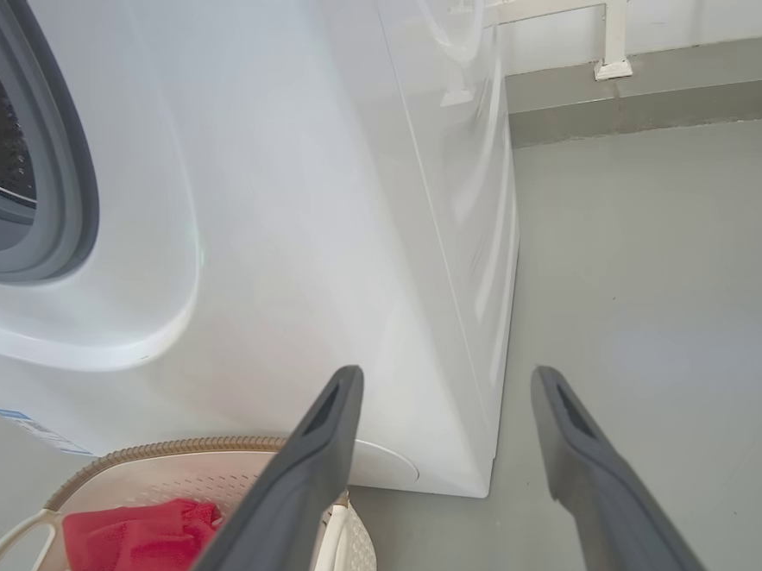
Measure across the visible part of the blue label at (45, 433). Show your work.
Actual size ≈ 10.1 cm
Edges: (1, 408), (81, 454)
Size in the image = √((81 - 1)² + (454 - 408)²) = 92 px
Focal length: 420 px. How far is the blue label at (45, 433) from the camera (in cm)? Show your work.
Distance = focal length × actual size / size in the image = 420 × 10.1 / 92 = 46.1 cm
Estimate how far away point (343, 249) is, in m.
0.179
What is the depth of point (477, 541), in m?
0.362
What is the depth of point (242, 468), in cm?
35.5
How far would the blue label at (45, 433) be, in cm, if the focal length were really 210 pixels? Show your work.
Distance = focal length × actual size / size in the image = 210 × 10.1 / 92 = 23.1 cm
